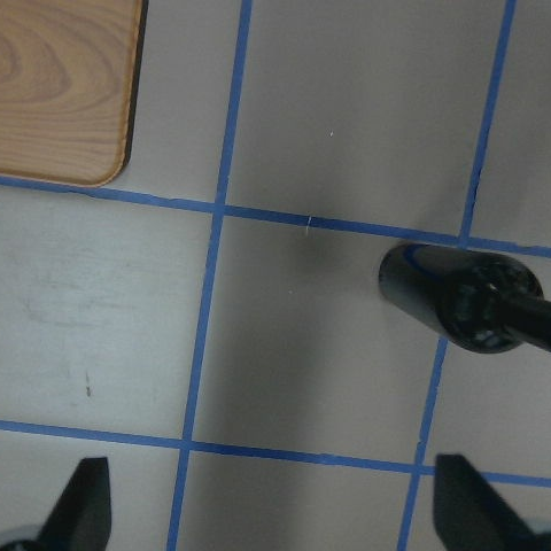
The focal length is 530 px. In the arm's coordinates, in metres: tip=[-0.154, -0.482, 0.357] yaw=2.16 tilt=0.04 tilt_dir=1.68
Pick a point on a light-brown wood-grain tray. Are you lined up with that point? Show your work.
Light-brown wood-grain tray: at (18, 88)
Where the gripper would land: (226, 290)
Error right in the image: about -0.188 m
Error up in the image: about 0.189 m
Image right, in the arm's axes = (cos(yaw), sin(yaw)) = (cos(2.16), sin(2.16)) = (-0.556, 0.831)
Image up, in the arm's axes = (-sin(yaw), cos(yaw)) = (-0.831, -0.556)
Move = error right * image right + error up * image up = -0.188 * (-0.556, 0.831) + 0.189 * (-0.831, -0.556) = (-0.053, -0.261) m
Target = tip + move = (-0.154, -0.482) + (-0.053, -0.261) = (-0.207, -0.743) m
Distance to move = sqrt((-0.053)^2 + (-0.261)^2) = 0.266 m
Lined up (within 0.02 m)? 0.266 >= 0.02, so no
